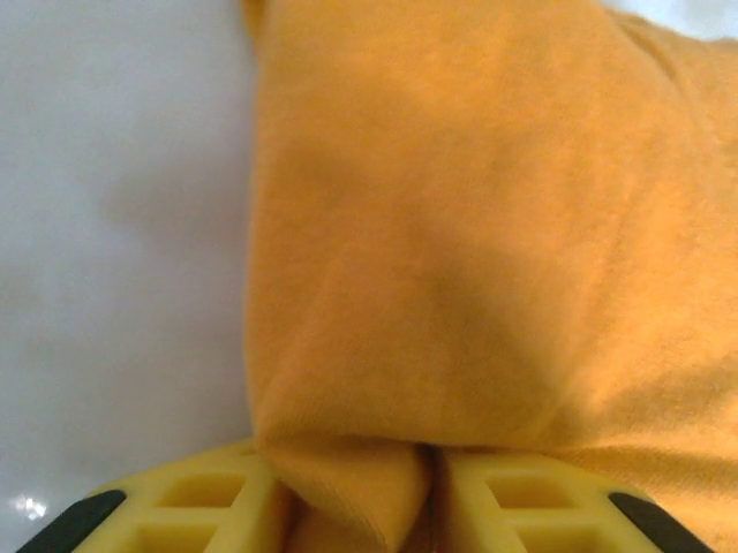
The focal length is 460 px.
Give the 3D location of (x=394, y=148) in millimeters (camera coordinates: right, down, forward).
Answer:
(6, -22, 77)

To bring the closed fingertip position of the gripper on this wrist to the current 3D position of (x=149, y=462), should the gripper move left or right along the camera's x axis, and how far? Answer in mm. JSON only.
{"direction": "left", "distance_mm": 40}

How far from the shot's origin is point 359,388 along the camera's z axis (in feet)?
0.22

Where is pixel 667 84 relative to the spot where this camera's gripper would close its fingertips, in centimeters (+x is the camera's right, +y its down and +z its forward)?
(6.4, -7.6, 0.1)

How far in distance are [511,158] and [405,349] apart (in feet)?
0.13

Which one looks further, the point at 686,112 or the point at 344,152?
the point at 686,112

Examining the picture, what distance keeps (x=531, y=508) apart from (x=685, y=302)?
2.11 inches

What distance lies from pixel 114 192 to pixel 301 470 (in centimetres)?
5.4

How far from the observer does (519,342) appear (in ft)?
0.25

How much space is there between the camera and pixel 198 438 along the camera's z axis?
0.09m

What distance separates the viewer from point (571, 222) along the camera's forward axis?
0.08 m

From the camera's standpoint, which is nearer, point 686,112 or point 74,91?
point 74,91

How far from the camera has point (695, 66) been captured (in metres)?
0.10

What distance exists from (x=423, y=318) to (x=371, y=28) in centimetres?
5.1

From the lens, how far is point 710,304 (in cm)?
9.0

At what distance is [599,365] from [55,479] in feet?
0.32

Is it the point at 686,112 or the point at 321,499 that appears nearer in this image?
the point at 321,499

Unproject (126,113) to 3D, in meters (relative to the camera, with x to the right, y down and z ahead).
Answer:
(-0.038, -0.027, 0.073)

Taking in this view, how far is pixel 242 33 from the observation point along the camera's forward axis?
7.8 centimetres

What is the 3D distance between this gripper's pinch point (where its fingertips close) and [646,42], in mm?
107

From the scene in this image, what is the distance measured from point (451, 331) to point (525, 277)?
0.055 feet

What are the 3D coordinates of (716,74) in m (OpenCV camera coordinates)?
(0.081, -0.047, 0.102)

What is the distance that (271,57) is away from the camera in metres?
0.08

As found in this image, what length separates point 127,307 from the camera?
7.7cm
